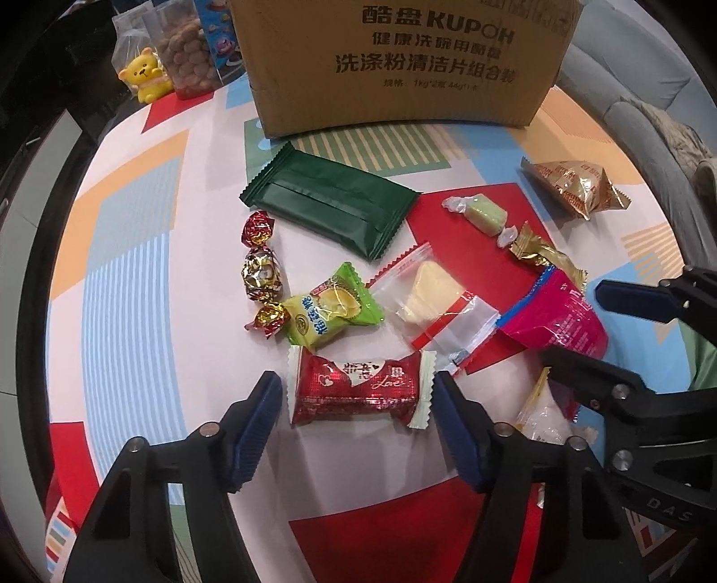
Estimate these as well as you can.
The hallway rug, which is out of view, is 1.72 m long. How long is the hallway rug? The hallway rug is 1.72 m long.
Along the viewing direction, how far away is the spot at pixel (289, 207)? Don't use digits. one hundred forty-one millimetres
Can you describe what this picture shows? A black gripper reaches over a colorful patterned table scattered with individually wrapped sweets and snacks, with a cardboard box standing at the back.
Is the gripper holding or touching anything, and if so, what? Apparently a red wrapped snack between its jaws
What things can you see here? There are assorted wrapped candies and snacks, a cardboard box, a yellow bear-shaped item, a clear container of round brown pieces, a patterned tabletop, black gripper parts and some grey upholstery.
